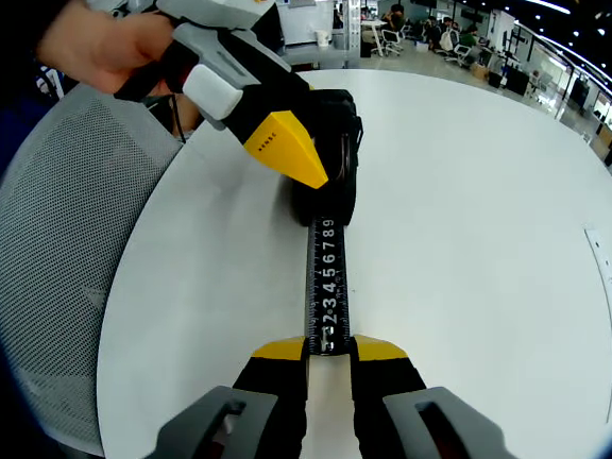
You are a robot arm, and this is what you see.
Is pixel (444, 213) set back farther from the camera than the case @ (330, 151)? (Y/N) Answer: Y
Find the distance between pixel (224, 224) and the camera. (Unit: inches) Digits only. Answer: 7.2
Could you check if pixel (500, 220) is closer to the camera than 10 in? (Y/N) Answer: Y
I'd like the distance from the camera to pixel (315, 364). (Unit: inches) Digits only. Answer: 4.4
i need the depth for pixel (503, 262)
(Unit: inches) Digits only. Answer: 5.0
